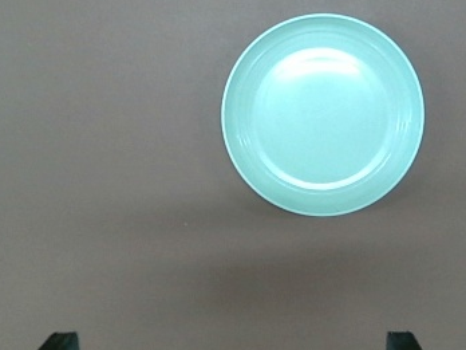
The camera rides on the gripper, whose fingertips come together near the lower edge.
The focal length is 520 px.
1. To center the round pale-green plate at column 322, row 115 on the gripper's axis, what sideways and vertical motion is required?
6.6 centimeters to the right and 6.1 centimeters up.
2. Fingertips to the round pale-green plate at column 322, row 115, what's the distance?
38.0 centimeters.
